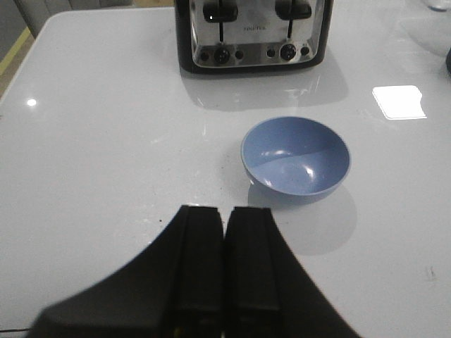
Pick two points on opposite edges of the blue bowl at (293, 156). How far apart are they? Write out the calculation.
Actual size ≈ 13.2 cm
Edge pixels: (242, 143), (348, 169)
Size in the image = sqrt((348 - 242)^2 + (169 - 143)^2) = 109 px
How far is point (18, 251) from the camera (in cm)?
40.2
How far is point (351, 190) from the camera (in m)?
0.46
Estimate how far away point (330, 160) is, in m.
0.45
